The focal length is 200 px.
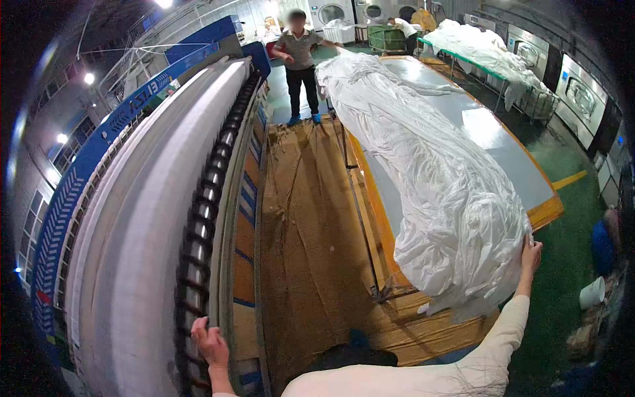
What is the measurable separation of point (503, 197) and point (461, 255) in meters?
0.248

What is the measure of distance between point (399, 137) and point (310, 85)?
7.846 ft

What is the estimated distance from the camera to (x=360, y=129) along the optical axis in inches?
42.26

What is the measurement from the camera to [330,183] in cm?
213.8

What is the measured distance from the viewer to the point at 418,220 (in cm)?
62.2

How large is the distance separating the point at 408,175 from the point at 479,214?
1.061 ft

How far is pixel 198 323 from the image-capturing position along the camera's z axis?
37.5cm

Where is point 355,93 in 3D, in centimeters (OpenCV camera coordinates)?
(20.4, -76.0, 119.1)

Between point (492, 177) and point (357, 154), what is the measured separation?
25.95 inches

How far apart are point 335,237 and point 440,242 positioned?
47.47 inches

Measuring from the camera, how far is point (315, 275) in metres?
1.553

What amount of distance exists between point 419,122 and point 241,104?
1.516 m

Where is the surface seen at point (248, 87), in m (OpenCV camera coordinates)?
(-0.798, -1.265, 1.763)

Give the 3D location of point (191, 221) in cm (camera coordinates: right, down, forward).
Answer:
(-59.6, 6.3, 76.6)

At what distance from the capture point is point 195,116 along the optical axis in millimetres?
895

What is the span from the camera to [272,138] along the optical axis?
285.0 centimetres

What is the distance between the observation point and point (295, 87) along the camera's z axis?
8.501ft

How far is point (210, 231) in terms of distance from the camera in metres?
0.807
